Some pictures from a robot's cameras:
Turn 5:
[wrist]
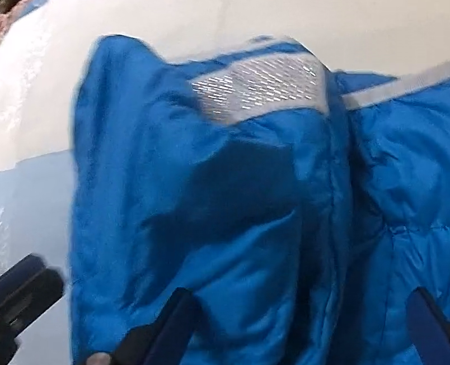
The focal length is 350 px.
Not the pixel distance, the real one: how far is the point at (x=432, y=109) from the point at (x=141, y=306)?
15.8 centimeters
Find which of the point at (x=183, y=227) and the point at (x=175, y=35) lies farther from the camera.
the point at (x=175, y=35)
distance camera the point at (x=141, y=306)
13.6 centimeters
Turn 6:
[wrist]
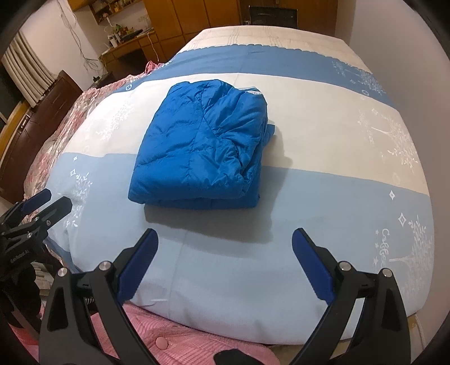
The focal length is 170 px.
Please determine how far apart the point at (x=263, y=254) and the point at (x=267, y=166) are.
15.9 centimeters
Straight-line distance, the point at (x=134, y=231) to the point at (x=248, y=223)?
21.8 centimeters
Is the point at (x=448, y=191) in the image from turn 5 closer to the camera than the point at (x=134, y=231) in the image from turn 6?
yes
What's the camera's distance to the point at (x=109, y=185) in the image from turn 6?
36.8 centimeters
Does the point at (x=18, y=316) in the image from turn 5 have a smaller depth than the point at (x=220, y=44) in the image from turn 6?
yes
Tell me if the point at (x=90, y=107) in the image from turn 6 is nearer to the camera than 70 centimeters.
no
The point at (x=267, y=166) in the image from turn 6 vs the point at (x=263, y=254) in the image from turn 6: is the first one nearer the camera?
no
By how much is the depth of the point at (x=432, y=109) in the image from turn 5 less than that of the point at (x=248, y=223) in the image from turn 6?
13.9 centimeters
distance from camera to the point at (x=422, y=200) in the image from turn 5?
13.6 centimeters
